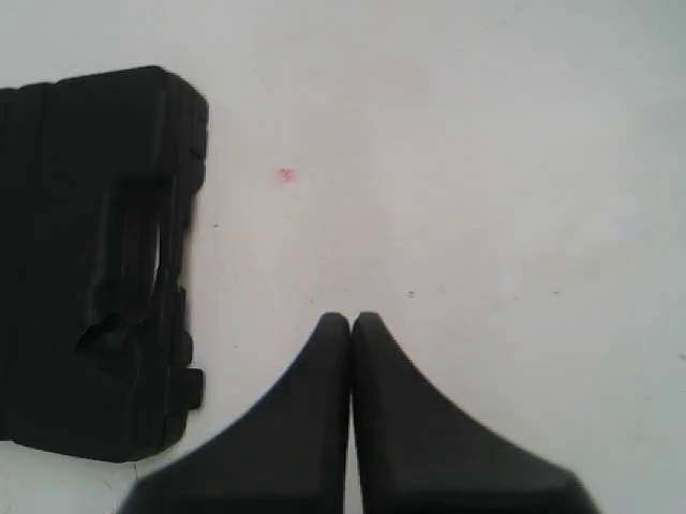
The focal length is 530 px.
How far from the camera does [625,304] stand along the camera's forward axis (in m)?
0.30

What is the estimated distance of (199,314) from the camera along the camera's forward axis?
39.2 cm

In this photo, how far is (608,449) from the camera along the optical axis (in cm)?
29.7

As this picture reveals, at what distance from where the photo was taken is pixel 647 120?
316 mm

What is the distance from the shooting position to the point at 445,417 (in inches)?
2.91

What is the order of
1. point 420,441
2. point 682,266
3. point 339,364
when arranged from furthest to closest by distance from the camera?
point 682,266 → point 339,364 → point 420,441

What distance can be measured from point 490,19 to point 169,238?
10.35 inches

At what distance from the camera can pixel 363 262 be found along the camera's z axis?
0.36m

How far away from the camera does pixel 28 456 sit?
42.2 centimetres

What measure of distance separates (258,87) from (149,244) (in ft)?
0.47

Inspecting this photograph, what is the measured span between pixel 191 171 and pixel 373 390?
1.094 feet

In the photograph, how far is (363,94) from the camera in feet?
1.24

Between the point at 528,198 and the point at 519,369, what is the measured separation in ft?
0.34

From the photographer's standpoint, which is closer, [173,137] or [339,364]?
[339,364]

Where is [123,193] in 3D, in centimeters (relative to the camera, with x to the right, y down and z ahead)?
(-15.3, -3.0, 37.4)

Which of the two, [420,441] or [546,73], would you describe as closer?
[420,441]

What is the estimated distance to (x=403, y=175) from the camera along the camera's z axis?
359 millimetres

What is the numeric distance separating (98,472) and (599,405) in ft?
1.16

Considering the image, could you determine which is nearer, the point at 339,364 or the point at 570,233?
the point at 339,364

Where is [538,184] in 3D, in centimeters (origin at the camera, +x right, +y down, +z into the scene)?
(12.2, -3.2, 33.0)

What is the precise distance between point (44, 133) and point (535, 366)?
375mm

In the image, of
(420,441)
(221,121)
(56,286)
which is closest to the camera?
(420,441)

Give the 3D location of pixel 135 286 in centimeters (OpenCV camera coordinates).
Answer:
(-14.4, 3.5, 37.0)
